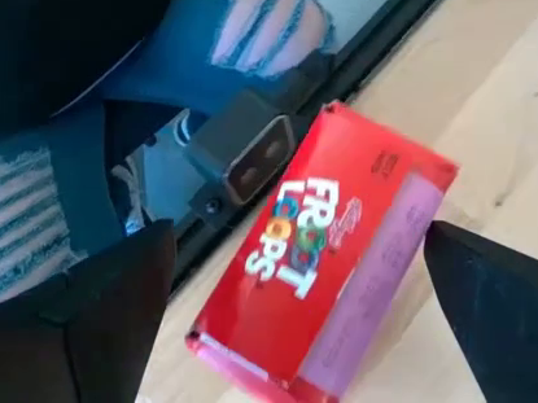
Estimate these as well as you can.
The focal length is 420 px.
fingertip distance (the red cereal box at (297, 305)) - 0.019 metres
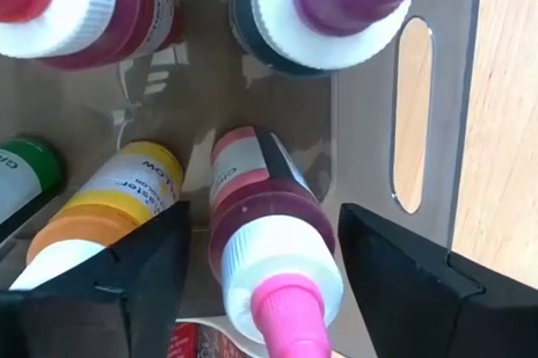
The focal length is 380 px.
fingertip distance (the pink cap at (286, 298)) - 0.041 metres
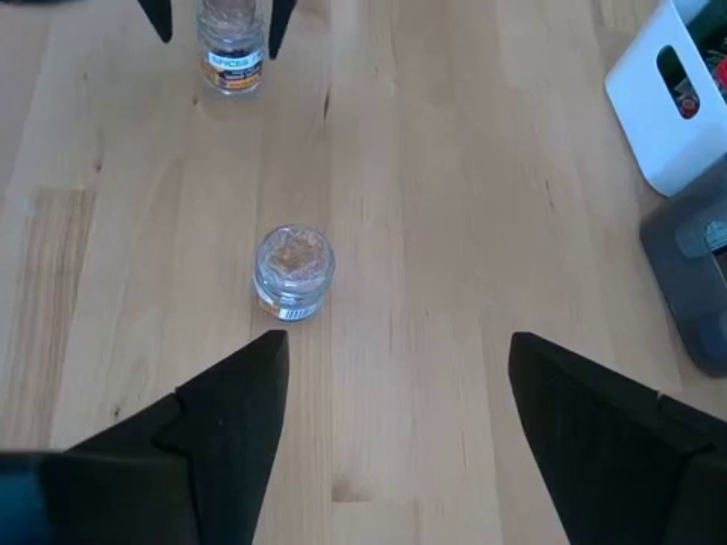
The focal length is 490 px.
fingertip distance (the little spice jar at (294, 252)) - 0.141 metres
